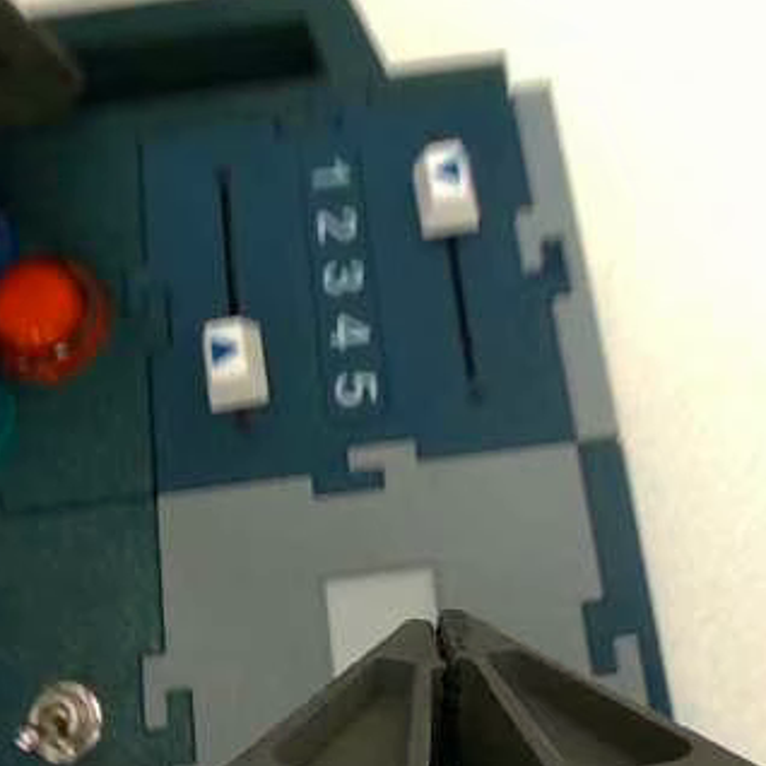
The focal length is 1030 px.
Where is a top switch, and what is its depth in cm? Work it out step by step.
Location: (446, 193)
Edge pixels: (437, 143), (452, 234)
Span in pixels = sqrt((452 - 437)^2 + (234 - 143)^2) = 92 px
Physical span ≈ 2.1 cm
Distance = focal length * physical span / span in pixels = 1030 * 2.1 / 92 = 23.5 cm
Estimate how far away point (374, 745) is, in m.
0.09
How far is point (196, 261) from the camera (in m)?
0.26
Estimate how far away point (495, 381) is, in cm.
24.2
